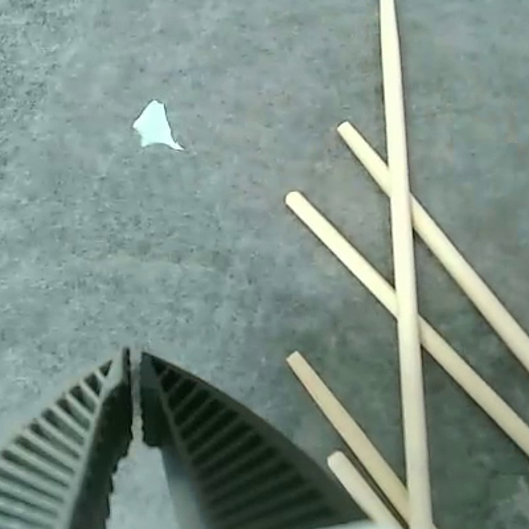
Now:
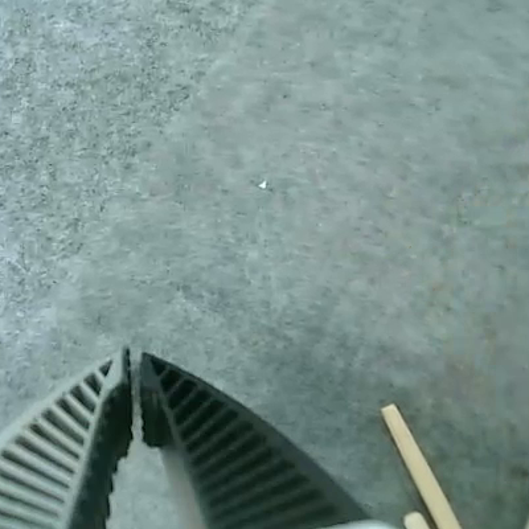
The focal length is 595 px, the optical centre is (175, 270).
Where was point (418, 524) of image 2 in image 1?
[342, 463]
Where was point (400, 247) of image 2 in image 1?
[279, 196]
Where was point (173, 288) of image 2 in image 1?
[69, 287]
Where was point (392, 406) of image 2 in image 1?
[296, 354]
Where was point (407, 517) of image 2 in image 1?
[331, 458]
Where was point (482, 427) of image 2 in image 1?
[387, 353]
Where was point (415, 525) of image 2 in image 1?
[339, 465]
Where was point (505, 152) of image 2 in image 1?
[363, 77]
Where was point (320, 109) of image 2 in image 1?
[178, 75]
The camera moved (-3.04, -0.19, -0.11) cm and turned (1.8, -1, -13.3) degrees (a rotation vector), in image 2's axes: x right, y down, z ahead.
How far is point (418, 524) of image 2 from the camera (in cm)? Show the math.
Match in image 1: (342, 463)
Lens distortion: small
Without the rotation = (342, 463) rotated by (-1.8, 1, 13.3) degrees = (303, 520)
Shift in x = 303 - 418 = -115 px
Pixels from centre = 303 - 175 = 128 px
Depth = (focal length × move right - pixels from centre × move ahead) / shift = (595 × (-3.04) - 128 × (-0.11)) / (-115) = (-1808.8 - (-14.08)) / (-115) = -1794.72 / (-115) = 15.6 cm
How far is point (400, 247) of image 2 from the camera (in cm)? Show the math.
Match in image 1: (279, 196)
Lens distortion: small
Without the rotation = (279, 196) rotated by (-1.8, 1, 13.3) degrees = (301, 242)
Shift in x = 301 - 400 = -99 px
Pixels from centre = 301 - 175 = 126 px
Depth = (focal length × move right - pixels from centre × move ahead) / shift = (595 × (-3.04) - 126 × (-0.11)) / (-99) = (-1808.8 - (-13.86)) / (-99) = -1794.94 / (-99) = 18.1 cm
